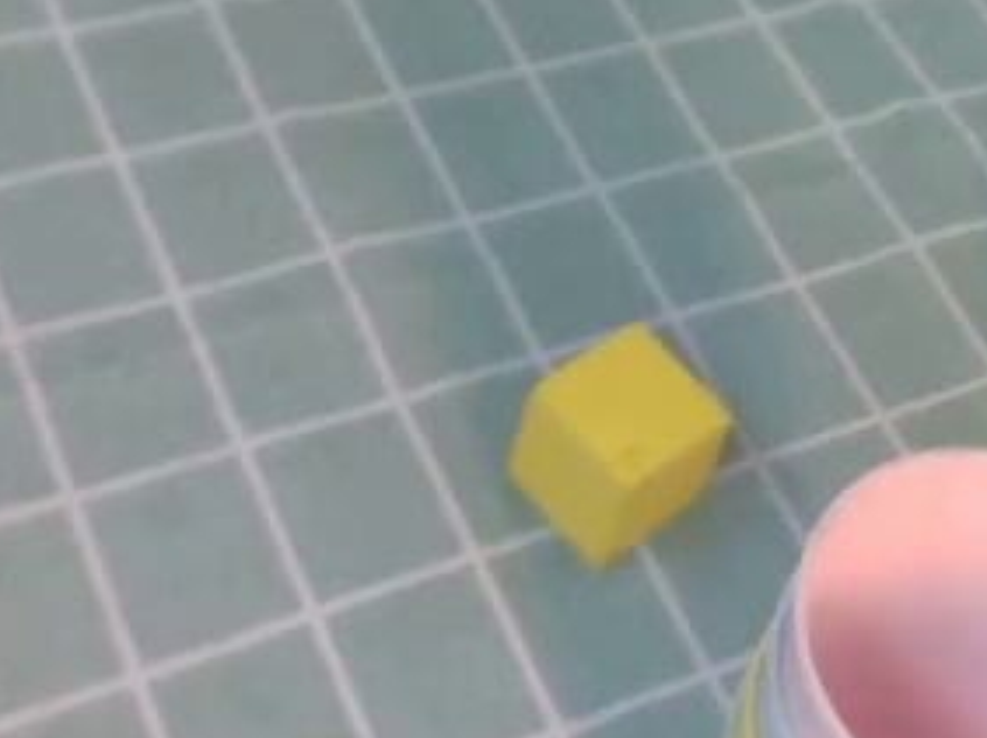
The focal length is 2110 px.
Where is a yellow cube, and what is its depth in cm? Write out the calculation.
Pixel: (617, 442)
Opposite edges: (544, 509), (687, 375)
Apparent size = √((687 - 544)² + (509 - 375)²) = 196 px
True size ≈ 4.5 cm
Distance = focal length × true size / apparent size = 2110 × 4.5 / 196 = 48.4 cm
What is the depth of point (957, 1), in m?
0.65
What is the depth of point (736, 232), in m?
0.57
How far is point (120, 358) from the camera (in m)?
0.49
